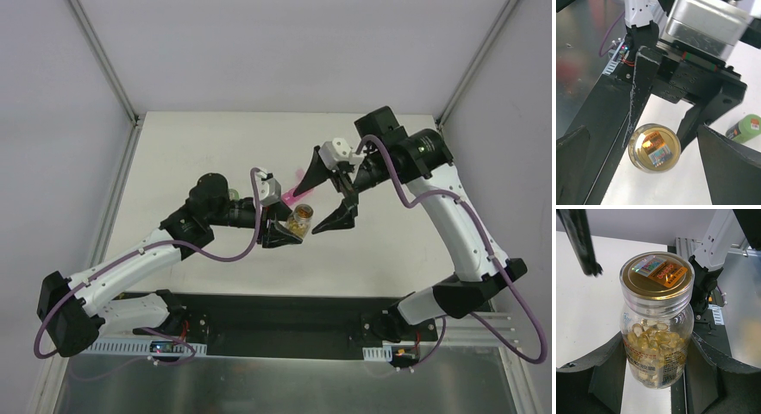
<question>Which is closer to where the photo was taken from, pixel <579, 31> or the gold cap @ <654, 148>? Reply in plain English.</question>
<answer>It looks like the gold cap @ <654, 148> is nearer.</answer>
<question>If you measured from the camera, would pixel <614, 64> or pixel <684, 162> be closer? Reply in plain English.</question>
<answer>Pixel <684, 162> is nearer.</answer>
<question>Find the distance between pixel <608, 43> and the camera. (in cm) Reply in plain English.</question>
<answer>I'd say 64.3 cm.</answer>
